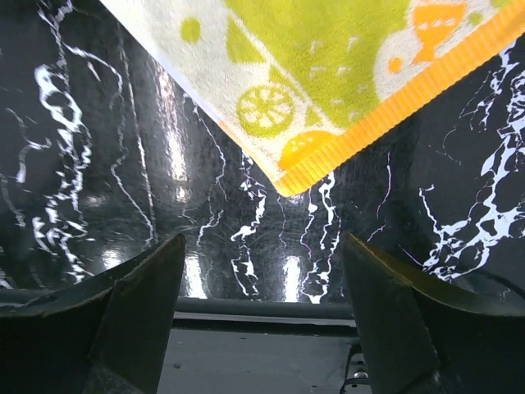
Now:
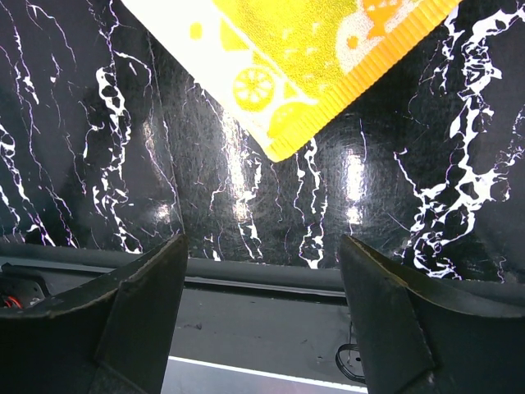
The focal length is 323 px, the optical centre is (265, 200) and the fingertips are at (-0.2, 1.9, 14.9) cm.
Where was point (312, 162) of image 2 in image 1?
[328, 196]
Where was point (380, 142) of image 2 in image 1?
[407, 177]
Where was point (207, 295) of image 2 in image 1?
[188, 333]
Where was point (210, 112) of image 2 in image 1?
[203, 135]
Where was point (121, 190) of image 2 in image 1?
[76, 222]
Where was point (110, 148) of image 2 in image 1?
[58, 171]
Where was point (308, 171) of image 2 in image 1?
[321, 205]
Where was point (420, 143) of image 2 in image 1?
[449, 179]
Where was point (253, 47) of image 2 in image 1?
[272, 60]
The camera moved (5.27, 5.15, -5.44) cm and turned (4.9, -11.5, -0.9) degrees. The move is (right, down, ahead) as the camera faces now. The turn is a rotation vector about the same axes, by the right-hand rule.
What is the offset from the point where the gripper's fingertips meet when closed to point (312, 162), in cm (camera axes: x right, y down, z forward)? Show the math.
In image 1: (328, 196)
Lens distortion: small
Without the rotation = (328, 196) rotated by (-4.9, 11.5, 0.9) degrees = (399, 226)
Disparity in x = 399 - 312 = 87 px
Pixels from centre = 399 - 265 = 134 px
Depth = (focal length * move right - pixels from centre * move ahead) / disparity = (323 * 5.27 - 134 * (-5.44)) / 87 = (1702.21 - (-728.96)) / 87 = 2431.17 / 87 = 27.9 cm
Right of the camera = (x - centre x) * depth / focal length = (312 - 265) * 27.9 / 323 = 4.1 cm
Down from the camera = (y - centre y) * depth / focal length = (162 - 200) * 27.9 / 323 = -3.3 cm
Offset = (right, down, depth) - fingertips = (4.1, -3.3, 27.9) - (-0.2, 1.9, 14.9) = (4.3, -5.2, 13.0) cm
Would closing now pinch that exact spot? no
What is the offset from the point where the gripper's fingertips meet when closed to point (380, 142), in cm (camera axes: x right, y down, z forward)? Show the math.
In image 1: (407, 177)
Lens distortion: small
Without the rotation = (407, 177) rotated by (-4.9, 11.5, 0.9) degrees = (493, 207)
Disparity in x = 493 - 380 = 113 px
Pixels from centre = 493 - 265 = 228 px
Depth = (focal length * move right - pixels from centre * move ahead) / disparity = (323 * 5.27 - 228 * (-5.44)) / 113 = (1702.21 - (-1240.32)) / 113 = 2942.53 / 113 = 26.0 cm
Right of the camera = (x - centre x) * depth / focal length = (380 - 265) * 26.0 / 323 = 9.3 cm
Down from the camera = (y - centre y) * depth / focal length = (142 - 200) * 26.0 / 323 = -4.7 cm
Offset = (right, down, depth) - fingertips = (9.3, -4.7, 26.0) - (-0.2, 1.9, 14.9) = (9.5, -6.6, 11.1) cm
Would closing now pinch that exact spot? no
